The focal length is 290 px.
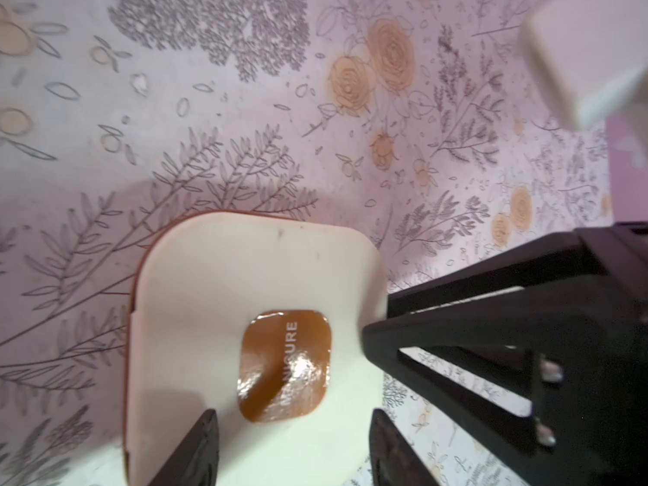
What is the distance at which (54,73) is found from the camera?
0.279 ft

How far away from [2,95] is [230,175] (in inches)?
2.71

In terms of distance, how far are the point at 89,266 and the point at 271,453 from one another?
8.9 cm

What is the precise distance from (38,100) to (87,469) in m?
0.112

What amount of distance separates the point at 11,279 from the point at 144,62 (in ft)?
0.258

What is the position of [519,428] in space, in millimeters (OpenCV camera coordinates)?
(65, 58, 101)

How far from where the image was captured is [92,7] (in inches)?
3.61

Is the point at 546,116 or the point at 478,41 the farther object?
the point at 546,116

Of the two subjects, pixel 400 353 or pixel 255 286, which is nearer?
pixel 255 286

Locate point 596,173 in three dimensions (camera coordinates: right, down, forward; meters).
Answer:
(0.314, -0.075, 0.371)

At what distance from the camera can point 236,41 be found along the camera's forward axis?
120 millimetres

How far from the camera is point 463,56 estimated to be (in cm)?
21.4

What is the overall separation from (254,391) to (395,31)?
0.191 meters

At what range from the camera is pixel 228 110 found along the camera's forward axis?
11.7 cm

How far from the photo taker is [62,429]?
8.3 cm

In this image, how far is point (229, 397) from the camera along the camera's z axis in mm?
95

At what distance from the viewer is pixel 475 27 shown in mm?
225

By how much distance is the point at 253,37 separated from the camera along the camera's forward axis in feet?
0.407

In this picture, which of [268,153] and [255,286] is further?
[268,153]

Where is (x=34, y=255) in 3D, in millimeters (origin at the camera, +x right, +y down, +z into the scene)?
(-89, 3, 81)

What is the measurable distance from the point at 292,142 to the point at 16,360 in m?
0.122

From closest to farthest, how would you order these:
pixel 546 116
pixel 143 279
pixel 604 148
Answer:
pixel 143 279 → pixel 546 116 → pixel 604 148

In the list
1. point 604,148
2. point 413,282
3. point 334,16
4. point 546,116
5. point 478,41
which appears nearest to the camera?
point 334,16
